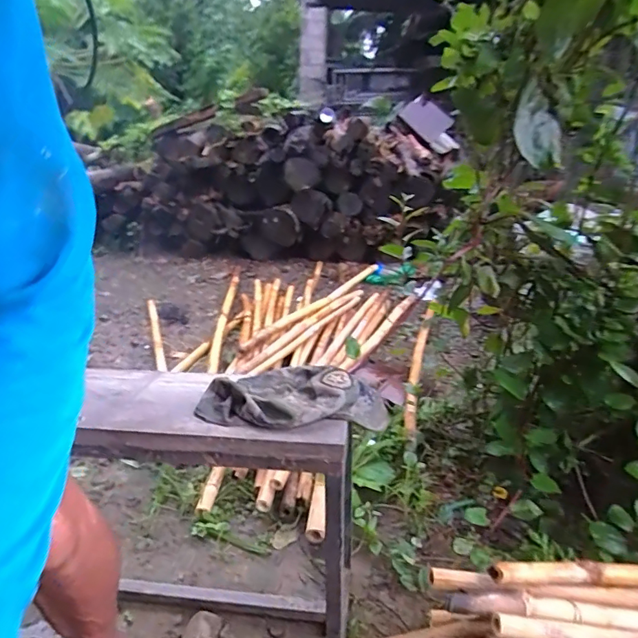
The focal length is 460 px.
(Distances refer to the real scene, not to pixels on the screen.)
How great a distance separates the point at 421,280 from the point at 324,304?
593 millimetres

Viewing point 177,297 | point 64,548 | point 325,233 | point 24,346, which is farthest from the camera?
point 325,233

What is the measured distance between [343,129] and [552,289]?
5.866 feet

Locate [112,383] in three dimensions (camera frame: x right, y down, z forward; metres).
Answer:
(-0.346, 0.108, 0.773)

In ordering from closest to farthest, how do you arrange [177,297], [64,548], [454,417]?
[64,548] → [454,417] → [177,297]

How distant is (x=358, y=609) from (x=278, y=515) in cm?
26.0

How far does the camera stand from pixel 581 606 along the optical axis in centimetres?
65.8

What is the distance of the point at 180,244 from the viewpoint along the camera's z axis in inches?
105.98

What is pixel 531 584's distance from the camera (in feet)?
2.181

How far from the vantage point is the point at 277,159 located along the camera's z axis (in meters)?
2.439

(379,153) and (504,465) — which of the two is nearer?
(504,465)

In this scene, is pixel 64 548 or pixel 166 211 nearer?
pixel 64 548

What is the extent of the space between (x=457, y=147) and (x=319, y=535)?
2416mm

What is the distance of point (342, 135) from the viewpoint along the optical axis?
2415 mm

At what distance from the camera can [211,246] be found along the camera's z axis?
8.729 feet

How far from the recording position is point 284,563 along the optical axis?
3.029ft

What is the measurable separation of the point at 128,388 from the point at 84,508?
9.98 inches

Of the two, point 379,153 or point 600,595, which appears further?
point 379,153

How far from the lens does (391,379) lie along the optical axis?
4.791 ft

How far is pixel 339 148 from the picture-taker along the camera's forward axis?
242.9cm

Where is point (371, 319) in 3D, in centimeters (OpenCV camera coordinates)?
(22.1, -0.1, 195.1)

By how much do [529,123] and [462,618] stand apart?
794 mm

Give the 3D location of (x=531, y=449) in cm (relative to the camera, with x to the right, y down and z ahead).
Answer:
(42.4, 26.0, 91.7)
